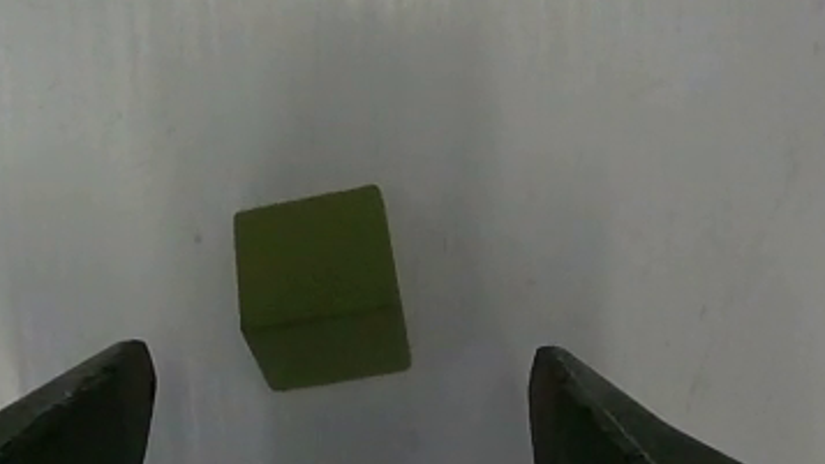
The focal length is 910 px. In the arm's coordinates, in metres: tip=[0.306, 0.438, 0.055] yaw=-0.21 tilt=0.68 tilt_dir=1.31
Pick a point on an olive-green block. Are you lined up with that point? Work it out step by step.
Olive-green block: at (317, 273)
Going straight down, the gripper lands at: (336, 336)
Error right in the image ≈ -0.003 m
Error up in the image ≈ 0.011 m
Image right, in the arm's axes = (cos(yaw), sin(yaw)) = (cos(-0.21), sin(-0.21)) = (0.978, -0.208)
Image up, in the arm's axes = (-sin(yaw), cos(yaw)) = (0.208, 0.978)
Move = error right × image right + error up × image up = -0.003 × (0.978, -0.208) + 0.011 × (0.208, 0.978) = (-0.001, 0.011) m
Target = tip + move = (0.306, 0.438) + (-0.001, 0.011) = (0.305, 0.449) m
Distance to move = √((-0.001)² + 0.011²) = 0.011 m
Lined up (within 0.02 m)? 0.011 < 0.02, so yes
